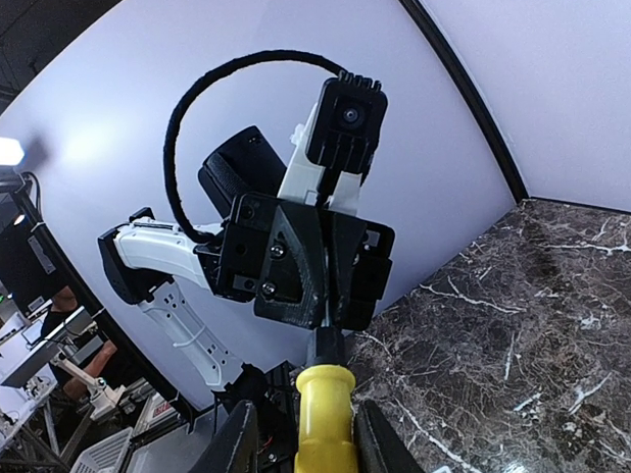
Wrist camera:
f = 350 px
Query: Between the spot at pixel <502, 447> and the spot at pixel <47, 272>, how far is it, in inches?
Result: 41.8 inches
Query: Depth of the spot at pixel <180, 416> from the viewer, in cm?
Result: About 78.4 centimeters.
